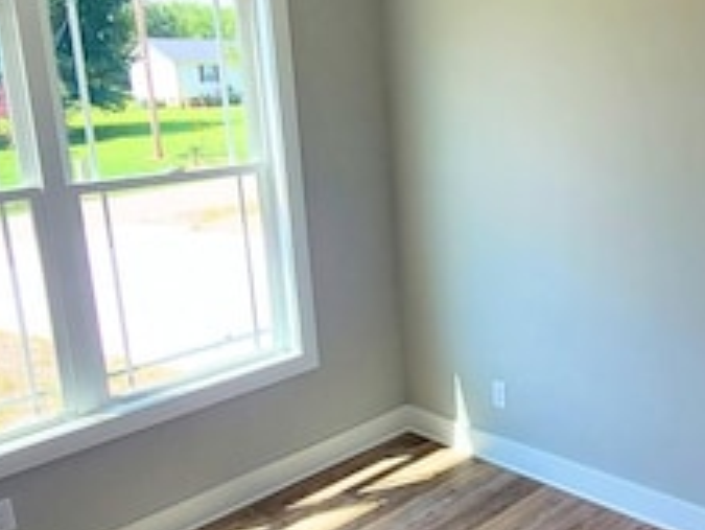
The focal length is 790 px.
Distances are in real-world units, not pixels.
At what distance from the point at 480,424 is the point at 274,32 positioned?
188cm

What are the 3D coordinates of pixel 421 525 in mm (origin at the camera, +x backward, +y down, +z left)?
(-3144, 1013, -296)

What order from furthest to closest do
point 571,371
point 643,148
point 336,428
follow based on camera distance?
point 336,428
point 571,371
point 643,148

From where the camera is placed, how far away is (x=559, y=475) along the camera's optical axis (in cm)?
325

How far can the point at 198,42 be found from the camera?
318 cm

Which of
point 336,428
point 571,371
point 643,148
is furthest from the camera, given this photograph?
point 336,428

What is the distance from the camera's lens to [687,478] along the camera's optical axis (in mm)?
2746

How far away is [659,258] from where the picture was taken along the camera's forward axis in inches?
104

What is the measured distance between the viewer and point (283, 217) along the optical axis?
3416mm

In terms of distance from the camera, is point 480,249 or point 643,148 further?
point 480,249

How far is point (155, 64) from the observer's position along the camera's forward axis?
3108 mm

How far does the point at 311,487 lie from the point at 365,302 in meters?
0.82

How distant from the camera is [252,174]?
3.38 m

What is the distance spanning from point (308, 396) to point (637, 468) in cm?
144

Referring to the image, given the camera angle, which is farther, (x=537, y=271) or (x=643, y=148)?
(x=537, y=271)

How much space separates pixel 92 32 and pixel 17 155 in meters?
0.48

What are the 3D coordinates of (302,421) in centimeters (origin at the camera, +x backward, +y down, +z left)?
(-360, 67, 17)

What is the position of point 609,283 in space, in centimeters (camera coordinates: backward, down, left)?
(-286, 7, -97)

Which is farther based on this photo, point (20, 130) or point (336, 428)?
point (336, 428)

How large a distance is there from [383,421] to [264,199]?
1.22 m

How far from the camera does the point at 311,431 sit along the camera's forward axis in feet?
11.9

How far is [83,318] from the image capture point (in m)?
3.06

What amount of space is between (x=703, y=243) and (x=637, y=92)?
1.86 feet
